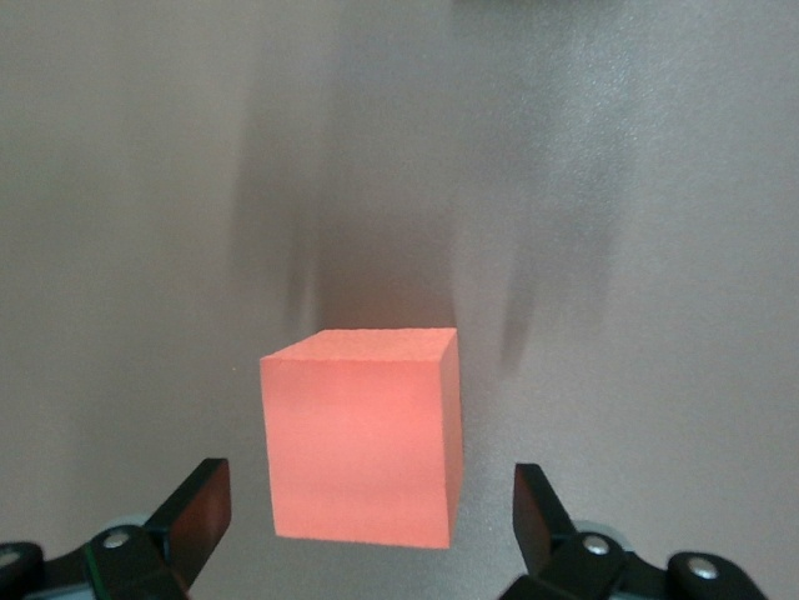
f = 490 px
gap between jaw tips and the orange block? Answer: approximately 3.4 cm
